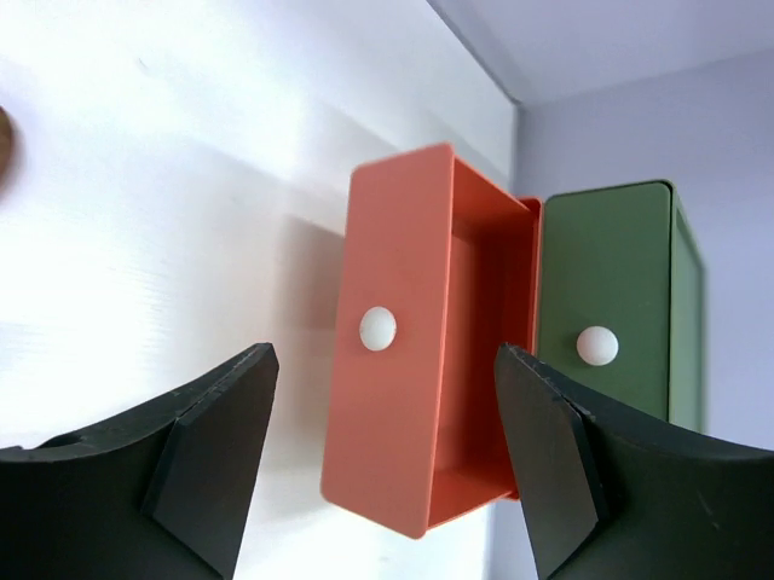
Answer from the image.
With the picture turned half a revolution, where would the gripper lie relative to the white knob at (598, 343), left or right?
right

If the gripper closed right now aiming at the white knob, on which side of the white knob, from the camera's view, would the gripper close, right or left?
left

